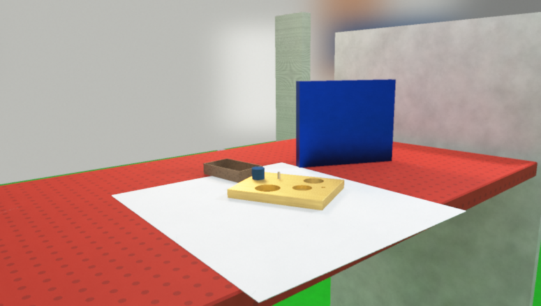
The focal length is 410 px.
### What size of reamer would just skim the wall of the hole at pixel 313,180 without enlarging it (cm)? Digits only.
3

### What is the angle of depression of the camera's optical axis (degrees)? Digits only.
12

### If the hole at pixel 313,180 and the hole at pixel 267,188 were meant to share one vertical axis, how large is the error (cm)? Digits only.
8

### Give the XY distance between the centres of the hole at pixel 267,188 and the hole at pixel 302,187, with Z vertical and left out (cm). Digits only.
5

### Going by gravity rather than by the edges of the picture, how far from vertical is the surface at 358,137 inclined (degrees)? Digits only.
0

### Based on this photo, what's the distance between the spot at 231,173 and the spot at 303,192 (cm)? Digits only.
15

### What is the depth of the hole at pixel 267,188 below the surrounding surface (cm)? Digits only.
1

